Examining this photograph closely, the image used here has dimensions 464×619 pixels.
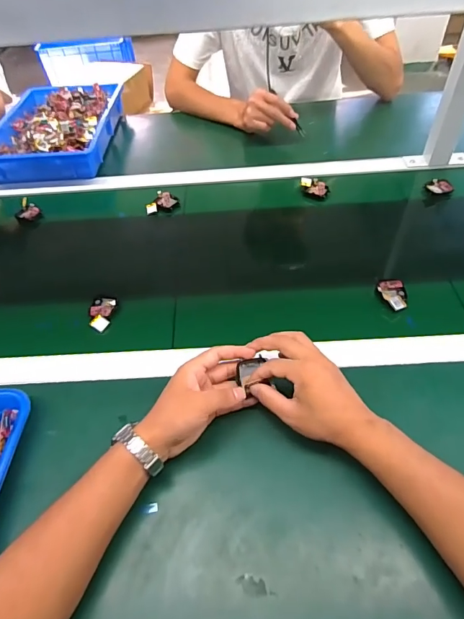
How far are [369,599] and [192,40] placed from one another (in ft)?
3.511

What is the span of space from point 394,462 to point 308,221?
31.90 inches

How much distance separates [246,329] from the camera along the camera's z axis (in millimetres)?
630

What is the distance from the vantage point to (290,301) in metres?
0.631

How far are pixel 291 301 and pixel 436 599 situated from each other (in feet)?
1.298

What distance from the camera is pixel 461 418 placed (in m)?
0.462

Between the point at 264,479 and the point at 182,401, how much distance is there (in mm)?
121

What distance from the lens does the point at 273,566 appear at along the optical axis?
37.4 centimetres

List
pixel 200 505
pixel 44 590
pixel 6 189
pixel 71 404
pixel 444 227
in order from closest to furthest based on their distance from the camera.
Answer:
pixel 44 590
pixel 200 505
pixel 71 404
pixel 6 189
pixel 444 227

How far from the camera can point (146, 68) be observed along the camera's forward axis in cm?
221.4

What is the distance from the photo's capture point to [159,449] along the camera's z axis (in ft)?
1.310

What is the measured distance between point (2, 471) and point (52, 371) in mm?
284

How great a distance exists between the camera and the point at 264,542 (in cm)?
38.6

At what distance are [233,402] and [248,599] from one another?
0.176 metres

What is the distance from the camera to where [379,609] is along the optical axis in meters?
0.351

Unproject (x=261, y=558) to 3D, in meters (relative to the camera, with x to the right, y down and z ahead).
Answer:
(0.028, 0.236, 0.380)

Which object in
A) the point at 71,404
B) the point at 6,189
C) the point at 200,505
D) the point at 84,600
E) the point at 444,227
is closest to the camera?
the point at 84,600

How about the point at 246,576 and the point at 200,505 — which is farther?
the point at 200,505

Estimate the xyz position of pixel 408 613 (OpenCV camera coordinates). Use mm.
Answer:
(154, 264, 348)

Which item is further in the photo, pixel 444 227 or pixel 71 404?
pixel 444 227

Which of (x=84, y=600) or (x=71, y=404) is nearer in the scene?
(x=84, y=600)

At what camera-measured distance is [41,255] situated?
49.87 inches

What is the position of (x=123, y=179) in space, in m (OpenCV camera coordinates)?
(-0.224, -0.269, 0.829)
